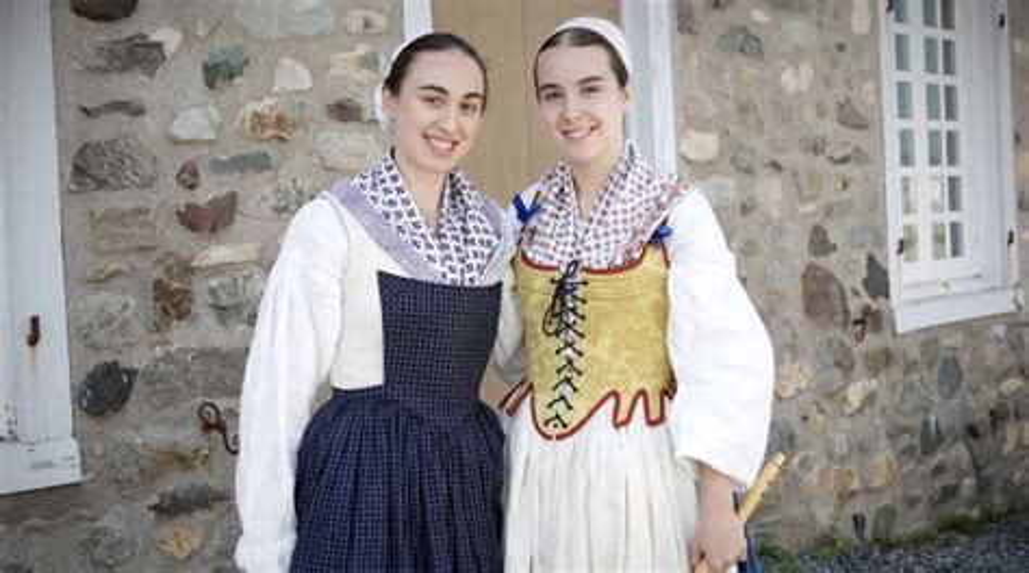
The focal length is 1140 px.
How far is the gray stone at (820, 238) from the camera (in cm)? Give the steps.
Endpoints: (817, 223), (817, 257)
True size ~ 12.1 cm
Size in pixels = 257 - 223 = 34 px
Distance from the camera = focal length * true size / size in pixels = 1140 * 12.1 / 34 = 405.7 cm
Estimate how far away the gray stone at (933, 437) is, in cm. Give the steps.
Endpoints: (930, 415), (930, 453)
True size ~ 15.4 cm
Size in pixels = 453 - 415 = 38 px
Distance from the camera = focal length * true size / size in pixels = 1140 * 15.4 / 38 = 462.0 cm
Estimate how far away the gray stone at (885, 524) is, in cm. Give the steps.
Endpoints: (887, 504), (881, 539)
True size ~ 13.8 cm
Size in pixels = sqrt((887 - 881)**2 + (539 - 504)**2) = 36 px
Distance from the camera = focal length * true size / size in pixels = 1140 * 13.8 / 36 = 437.0 cm
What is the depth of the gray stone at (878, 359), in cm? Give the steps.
Endpoints: (863, 359), (893, 359)
True size ~ 11.7 cm
Size in pixels = 893 - 863 = 30 px
Distance from the camera = focal length * true size / size in pixels = 1140 * 11.7 / 30 = 444.6 cm
